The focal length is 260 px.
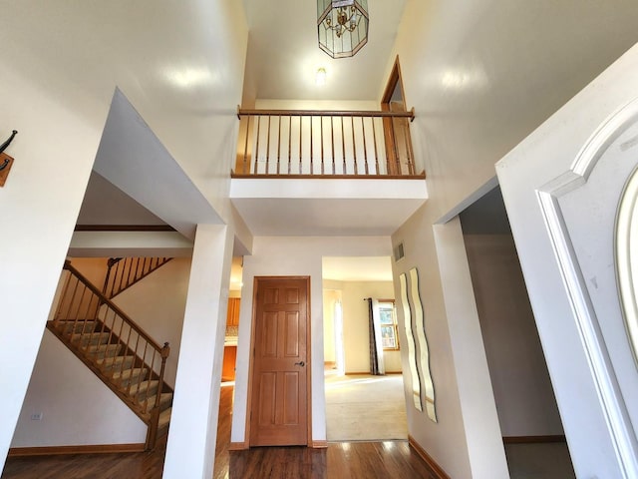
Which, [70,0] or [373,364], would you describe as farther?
[373,364]

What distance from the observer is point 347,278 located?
27.5 feet

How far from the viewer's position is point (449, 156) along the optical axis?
231cm

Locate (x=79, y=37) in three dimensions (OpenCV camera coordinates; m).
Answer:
(-0.84, -0.70, 0.91)

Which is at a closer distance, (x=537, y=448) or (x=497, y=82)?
(x=497, y=82)

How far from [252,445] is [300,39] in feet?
18.7

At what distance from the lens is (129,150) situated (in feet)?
4.75

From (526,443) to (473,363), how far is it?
2162mm

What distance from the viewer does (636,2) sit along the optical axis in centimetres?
101

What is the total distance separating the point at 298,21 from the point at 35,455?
660 cm

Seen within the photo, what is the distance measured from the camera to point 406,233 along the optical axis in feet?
11.1

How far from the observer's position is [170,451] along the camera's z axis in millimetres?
2049

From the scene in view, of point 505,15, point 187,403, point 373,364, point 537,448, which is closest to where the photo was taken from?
point 505,15

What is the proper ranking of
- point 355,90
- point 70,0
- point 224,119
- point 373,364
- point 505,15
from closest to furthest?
1. point 70,0
2. point 505,15
3. point 224,119
4. point 355,90
5. point 373,364

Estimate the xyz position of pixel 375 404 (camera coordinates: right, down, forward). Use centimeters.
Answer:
(107, 315, 497)

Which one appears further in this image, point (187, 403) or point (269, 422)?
point (269, 422)

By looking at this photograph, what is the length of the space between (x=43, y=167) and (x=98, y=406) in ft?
13.3

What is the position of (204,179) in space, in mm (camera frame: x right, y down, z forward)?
(-894, -472, 2041)

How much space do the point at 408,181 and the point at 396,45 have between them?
8.38 feet

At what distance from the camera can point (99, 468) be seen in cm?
289

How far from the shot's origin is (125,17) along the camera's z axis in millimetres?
1128

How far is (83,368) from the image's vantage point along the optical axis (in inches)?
137

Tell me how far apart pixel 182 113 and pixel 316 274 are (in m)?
2.67
